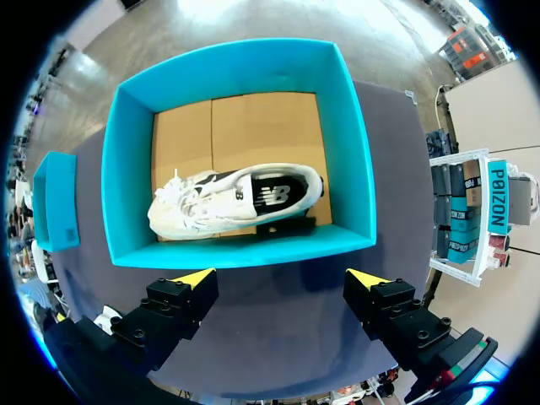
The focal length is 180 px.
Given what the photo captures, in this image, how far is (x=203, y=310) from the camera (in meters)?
0.08

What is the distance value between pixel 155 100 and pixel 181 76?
9.1 centimetres

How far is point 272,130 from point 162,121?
0.24m

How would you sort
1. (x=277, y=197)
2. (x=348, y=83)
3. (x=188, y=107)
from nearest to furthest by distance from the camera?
1. (x=348, y=83)
2. (x=277, y=197)
3. (x=188, y=107)

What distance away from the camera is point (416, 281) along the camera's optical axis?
361 mm

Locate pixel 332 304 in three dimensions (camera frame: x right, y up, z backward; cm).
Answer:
(11.0, -21.2, -33.8)

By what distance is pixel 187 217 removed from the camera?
0.22 meters

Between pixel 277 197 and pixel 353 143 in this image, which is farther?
pixel 277 197

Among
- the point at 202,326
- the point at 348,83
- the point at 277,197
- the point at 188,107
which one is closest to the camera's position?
the point at 348,83

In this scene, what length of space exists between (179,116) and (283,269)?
0.38 m

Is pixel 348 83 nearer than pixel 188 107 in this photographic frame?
Yes

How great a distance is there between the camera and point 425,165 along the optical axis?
34.6 cm

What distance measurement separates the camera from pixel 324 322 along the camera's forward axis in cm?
34.0

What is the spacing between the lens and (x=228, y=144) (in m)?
0.30

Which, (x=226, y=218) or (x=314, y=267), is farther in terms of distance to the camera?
(x=314, y=267)

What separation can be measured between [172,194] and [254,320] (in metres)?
0.30

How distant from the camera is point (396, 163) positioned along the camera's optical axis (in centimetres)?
33.7

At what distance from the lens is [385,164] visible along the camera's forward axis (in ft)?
1.10

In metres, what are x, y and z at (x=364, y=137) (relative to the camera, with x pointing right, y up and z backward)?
(0.098, 0.083, -0.185)

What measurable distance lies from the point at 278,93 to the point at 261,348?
57.9 centimetres

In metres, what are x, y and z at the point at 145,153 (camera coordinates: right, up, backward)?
(-0.277, 0.110, -0.270)

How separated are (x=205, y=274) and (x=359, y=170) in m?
0.20

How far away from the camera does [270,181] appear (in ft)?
0.87
